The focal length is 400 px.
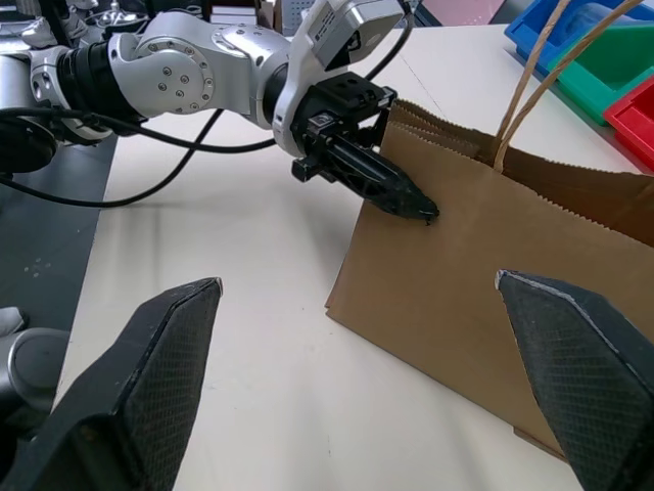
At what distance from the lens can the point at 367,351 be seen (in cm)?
29.1

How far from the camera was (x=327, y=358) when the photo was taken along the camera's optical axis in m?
0.285

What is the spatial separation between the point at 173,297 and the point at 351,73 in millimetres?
223

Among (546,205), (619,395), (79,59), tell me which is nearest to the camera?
(619,395)

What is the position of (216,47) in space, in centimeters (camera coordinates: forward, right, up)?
(26.3, -7.0, 13.1)

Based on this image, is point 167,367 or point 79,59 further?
point 79,59

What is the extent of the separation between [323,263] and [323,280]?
1.8 cm

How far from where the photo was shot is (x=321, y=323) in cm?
30.2

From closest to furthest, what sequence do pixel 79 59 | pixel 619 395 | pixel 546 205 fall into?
pixel 619 395
pixel 546 205
pixel 79 59

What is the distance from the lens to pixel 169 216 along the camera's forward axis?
36.3 cm

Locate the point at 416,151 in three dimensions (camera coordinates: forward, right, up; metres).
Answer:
(0.208, 0.049, 0.049)

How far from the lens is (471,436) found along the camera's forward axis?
259 millimetres

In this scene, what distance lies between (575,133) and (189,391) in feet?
1.994

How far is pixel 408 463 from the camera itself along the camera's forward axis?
246 millimetres

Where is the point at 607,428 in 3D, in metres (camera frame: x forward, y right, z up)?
(0.064, 0.046, -0.029)

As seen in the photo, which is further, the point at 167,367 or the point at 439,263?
the point at 439,263

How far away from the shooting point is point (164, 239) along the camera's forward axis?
34.6 cm

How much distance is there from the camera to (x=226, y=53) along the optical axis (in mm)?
262

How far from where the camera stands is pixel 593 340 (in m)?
0.068

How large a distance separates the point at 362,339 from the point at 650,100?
1.513 feet

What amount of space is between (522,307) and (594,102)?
1.844ft

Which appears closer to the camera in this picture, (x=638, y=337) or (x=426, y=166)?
(x=638, y=337)

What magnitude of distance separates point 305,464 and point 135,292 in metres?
0.181
